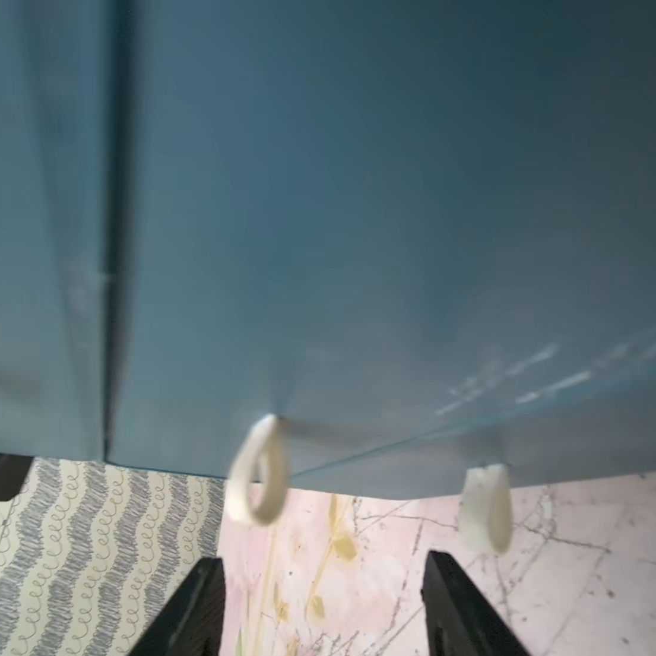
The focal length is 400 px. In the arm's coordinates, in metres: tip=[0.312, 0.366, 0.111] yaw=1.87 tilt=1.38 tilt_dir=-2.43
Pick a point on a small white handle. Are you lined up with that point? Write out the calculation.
Small white handle: pixel (259, 456)
Spot straight below the gripper: (588, 606)
Gap right in the image ~ 0.010 m, ignoring height (the point only appears left of the landing spot because of the viewpoint)
Gap up in the image ~ 0.020 m
Image right, in the arm's axes = (cos(yaw), sin(yaw)) = (cos(1.87), sin(1.87)) = (-0.295, 0.956)
Image up, in the arm's axes = (-sin(yaw), cos(yaw)) = (-0.956, -0.295)
Move = gap right * image right + gap up * image up = 0.010 * (-0.295, 0.956) + 0.020 * (-0.956, -0.295) = (-0.022, 0.004) m
Target = tip + move = (0.312, 0.366) + (-0.022, 0.004) = (0.290, 0.370) m
Distance to move = sqrt((-0.022)**2 + 0.004**2) = 0.022 m
Lined up (within 0.02 m)? 0.022 >= 0.02, so no
